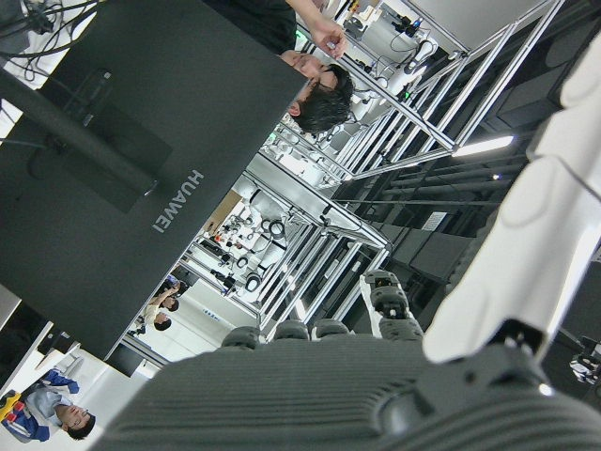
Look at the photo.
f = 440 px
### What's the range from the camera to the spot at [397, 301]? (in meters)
0.193

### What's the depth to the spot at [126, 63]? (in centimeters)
64.0

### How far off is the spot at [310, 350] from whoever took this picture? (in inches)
4.0

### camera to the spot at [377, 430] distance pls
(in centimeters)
7.7

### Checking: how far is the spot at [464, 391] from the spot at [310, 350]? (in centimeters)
3.8

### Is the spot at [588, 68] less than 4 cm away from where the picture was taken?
No.

